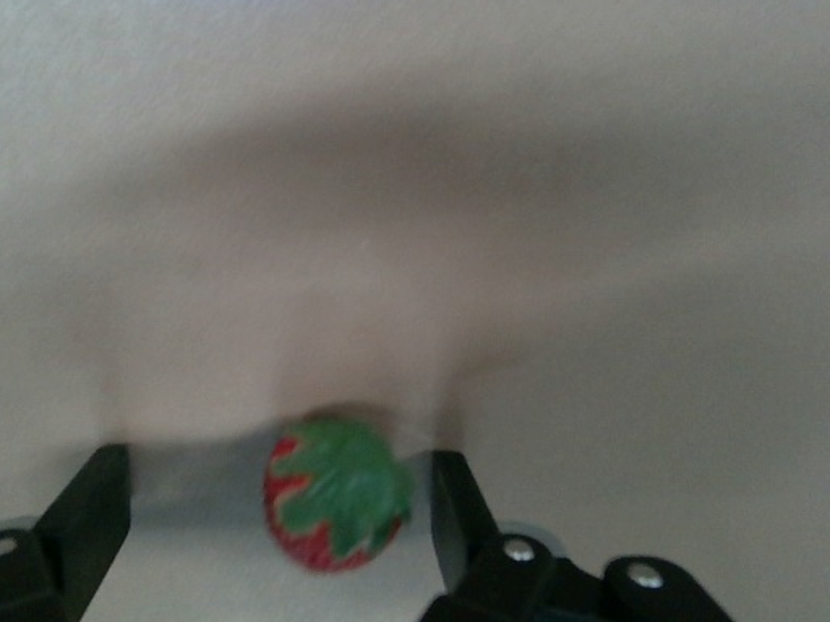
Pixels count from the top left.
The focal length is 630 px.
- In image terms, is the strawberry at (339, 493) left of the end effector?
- no
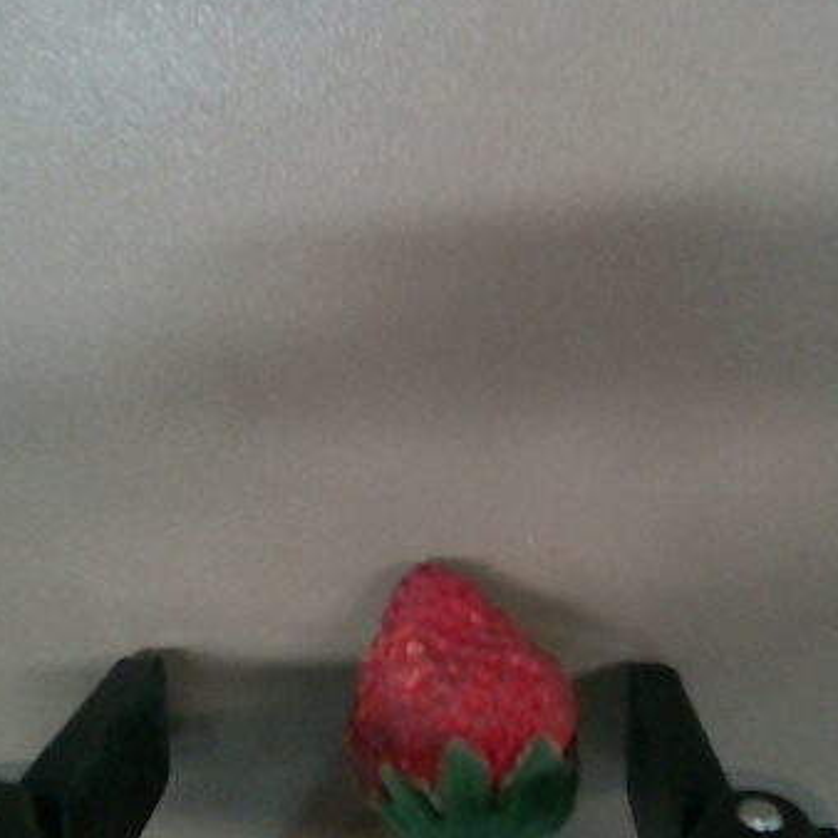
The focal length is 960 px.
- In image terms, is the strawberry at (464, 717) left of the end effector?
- no
